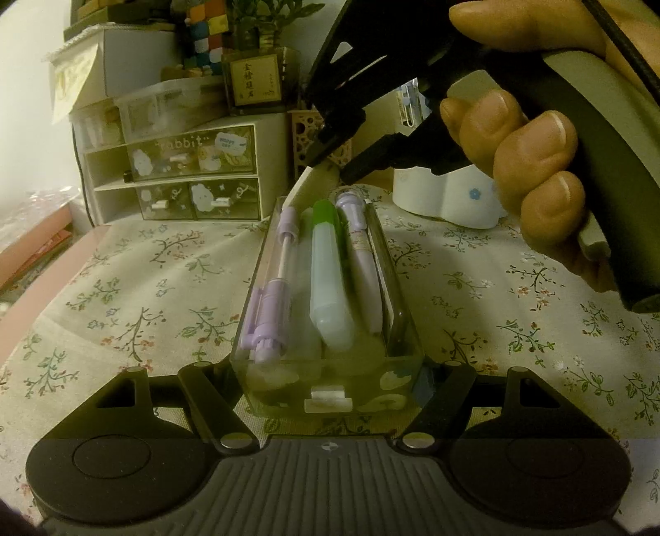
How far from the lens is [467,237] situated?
0.881 ft

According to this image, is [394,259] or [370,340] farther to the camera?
[394,259]

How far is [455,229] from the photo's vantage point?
281 millimetres

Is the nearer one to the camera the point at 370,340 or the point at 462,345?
the point at 370,340

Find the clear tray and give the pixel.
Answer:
(404, 330)

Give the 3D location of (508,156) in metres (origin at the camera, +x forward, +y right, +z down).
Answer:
(0.069, 0.049, -0.033)

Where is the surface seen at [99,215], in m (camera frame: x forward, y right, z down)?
(0.299, -0.286, -0.077)

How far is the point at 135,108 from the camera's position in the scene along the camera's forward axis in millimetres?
205

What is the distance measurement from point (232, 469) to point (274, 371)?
50mm

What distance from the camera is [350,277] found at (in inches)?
5.66

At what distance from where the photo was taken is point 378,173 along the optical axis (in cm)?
38.9

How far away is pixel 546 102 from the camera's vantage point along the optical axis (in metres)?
0.065

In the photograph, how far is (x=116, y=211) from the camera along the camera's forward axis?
0.308 metres

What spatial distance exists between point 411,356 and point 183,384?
3.05 inches

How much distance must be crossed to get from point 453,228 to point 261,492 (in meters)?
0.287

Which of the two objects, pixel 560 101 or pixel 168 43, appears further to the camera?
pixel 168 43

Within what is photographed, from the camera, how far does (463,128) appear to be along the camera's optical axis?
0.277 ft

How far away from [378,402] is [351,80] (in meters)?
0.149
